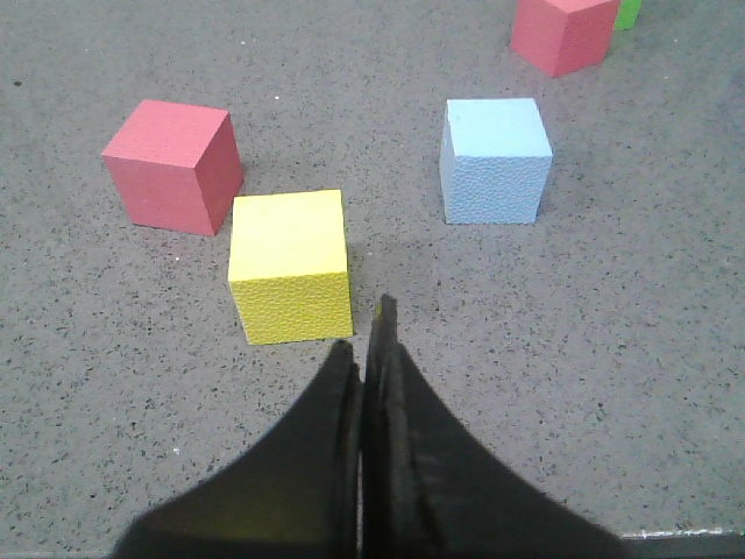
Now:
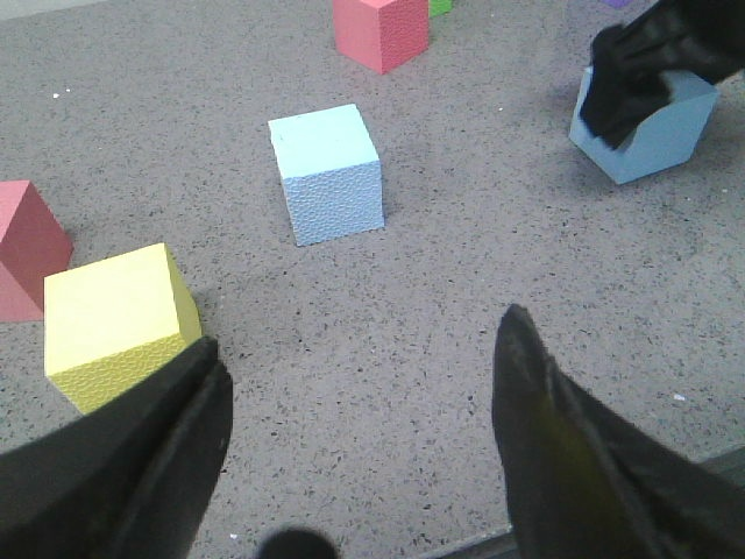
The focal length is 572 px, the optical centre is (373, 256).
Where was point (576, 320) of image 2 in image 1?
[724, 358]
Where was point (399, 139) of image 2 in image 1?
[561, 142]
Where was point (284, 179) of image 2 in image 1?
[455, 157]
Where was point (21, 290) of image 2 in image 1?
[203, 206]
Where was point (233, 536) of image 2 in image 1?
hidden
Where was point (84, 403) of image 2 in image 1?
[247, 314]
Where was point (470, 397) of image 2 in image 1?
[600, 404]
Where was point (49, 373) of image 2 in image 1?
[232, 279]
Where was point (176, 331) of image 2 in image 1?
[344, 270]
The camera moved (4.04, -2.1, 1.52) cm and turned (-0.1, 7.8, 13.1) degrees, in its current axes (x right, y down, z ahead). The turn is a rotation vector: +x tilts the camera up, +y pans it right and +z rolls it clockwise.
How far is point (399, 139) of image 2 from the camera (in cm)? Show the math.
Same point in image 1: (561, 142)
Lens distortion: small
Corrected for the turn = (561, 142) rotated by (0.1, -7.8, -13.1) degrees = (449, 115)
Shift in x = 449 − 399 = 50 px
Pixels from centre = 449 − 373 = 76 px
Depth = (focal length × move right − pixels from centre × move ahead) ÷ shift = (572 × 4.04 − 76 × 1.52) ÷ 50 = (2310.88 − 115.52) ÷ 50 = 2195.36 ÷ 50 = 43.9 cm
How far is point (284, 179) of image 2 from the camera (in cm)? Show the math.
Same point in image 1: (455, 157)
Lens distortion: small
Corrected for the turn = (455, 157) rotated by (0.1, -7.8, -13.1) degrees = (353, 150)
Shift in x = 353 − 284 = 69 px
Pixels from centre = 353 − 373 = -20 px
Depth = (focal length × move right − pixels from centre × move ahead) ÷ shift = (572 × 4.04 − (-20) × 1.52) ÷ 69 = (2310.88 − (-30.4)) ÷ 69 = 2341.28 ÷ 69 = 33.9 cm
